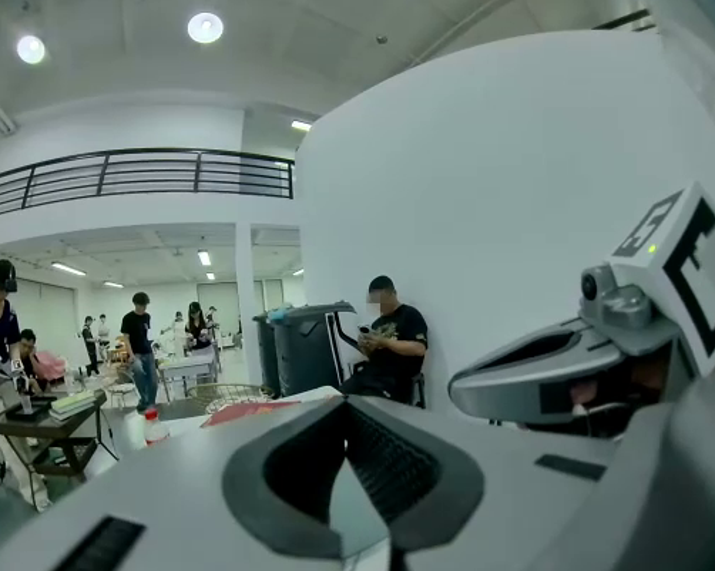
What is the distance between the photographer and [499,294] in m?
1.079

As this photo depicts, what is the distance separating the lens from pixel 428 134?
4.389ft

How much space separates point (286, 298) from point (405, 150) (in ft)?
20.582

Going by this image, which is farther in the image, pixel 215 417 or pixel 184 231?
pixel 184 231

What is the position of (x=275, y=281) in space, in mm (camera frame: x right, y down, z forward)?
(-2762, -152, 6916)

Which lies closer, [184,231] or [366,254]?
[366,254]

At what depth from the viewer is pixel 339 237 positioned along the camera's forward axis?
90.47 inches

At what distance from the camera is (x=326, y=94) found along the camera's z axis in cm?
362.5

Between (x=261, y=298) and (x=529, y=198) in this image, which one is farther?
(x=261, y=298)

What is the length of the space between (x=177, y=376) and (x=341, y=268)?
102.01 inches

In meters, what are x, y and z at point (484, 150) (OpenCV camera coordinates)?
(0.758, -0.789, 1.060)

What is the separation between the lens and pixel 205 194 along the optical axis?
2523mm

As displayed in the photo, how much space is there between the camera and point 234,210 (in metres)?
2.728

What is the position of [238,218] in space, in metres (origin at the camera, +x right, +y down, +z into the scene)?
(-1.701, -0.984, 2.754)

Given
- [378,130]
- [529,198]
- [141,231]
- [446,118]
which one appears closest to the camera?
[529,198]

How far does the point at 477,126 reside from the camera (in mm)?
1061

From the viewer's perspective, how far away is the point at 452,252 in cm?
129.6

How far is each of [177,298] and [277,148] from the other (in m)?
5.041

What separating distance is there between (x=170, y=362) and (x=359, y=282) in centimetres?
273.7

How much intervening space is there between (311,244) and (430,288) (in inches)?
75.19

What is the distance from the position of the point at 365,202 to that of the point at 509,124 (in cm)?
128.4

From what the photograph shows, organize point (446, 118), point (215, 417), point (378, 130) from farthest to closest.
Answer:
point (378, 130) → point (446, 118) → point (215, 417)

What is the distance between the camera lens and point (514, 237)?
99.9 cm
